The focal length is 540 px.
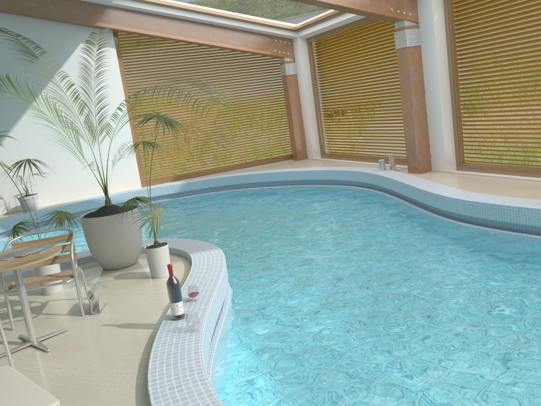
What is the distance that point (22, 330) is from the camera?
15.5 ft

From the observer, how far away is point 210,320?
4324 mm

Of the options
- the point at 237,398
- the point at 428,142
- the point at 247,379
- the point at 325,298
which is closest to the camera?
the point at 237,398

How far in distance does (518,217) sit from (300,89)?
8533 millimetres

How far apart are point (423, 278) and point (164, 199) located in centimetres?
827

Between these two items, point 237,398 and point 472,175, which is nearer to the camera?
point 237,398

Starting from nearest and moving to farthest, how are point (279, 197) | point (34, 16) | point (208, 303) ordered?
1. point (208, 303)
2. point (279, 197)
3. point (34, 16)

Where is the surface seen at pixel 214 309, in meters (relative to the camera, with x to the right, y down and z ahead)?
(-0.47, 0.89, 4.55)

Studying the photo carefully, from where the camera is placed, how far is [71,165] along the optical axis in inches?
487

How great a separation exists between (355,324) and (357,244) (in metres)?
2.33

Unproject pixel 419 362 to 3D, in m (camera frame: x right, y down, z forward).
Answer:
(1.02, 1.09, 3.72)

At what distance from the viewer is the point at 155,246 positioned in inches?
221

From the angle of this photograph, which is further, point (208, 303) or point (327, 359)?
point (208, 303)

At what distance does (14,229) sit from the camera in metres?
5.55

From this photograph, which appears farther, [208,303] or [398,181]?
[398,181]

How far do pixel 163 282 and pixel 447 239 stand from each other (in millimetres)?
3321

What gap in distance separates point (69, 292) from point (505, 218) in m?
4.91

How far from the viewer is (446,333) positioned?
13.4 ft

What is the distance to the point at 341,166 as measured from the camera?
39.5 feet

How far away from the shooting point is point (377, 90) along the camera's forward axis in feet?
37.8

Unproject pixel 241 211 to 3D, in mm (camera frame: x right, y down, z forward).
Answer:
(-533, 156, 9875)

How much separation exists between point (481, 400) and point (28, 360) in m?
3.15

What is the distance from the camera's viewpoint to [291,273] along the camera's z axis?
6008 millimetres
